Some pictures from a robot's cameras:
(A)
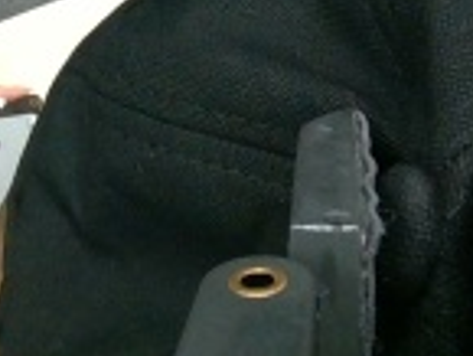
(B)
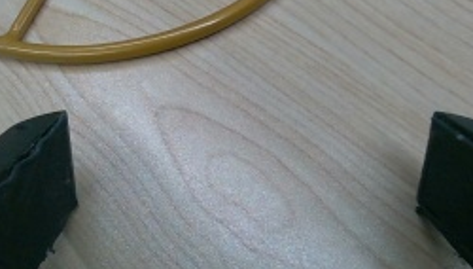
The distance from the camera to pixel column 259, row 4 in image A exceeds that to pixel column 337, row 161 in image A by 1 inch.
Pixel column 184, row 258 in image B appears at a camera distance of 4 inches.
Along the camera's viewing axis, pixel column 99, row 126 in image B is 4 inches out.
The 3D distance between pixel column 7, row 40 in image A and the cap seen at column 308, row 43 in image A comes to 18 inches.
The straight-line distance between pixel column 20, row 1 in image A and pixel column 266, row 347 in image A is 55 inches.
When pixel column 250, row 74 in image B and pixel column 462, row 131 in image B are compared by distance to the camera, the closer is pixel column 462, row 131 in image B.
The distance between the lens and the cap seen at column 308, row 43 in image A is 4 inches.
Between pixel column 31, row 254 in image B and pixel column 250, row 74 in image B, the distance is 3 inches.
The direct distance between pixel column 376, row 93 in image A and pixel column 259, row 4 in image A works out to 1 inch.
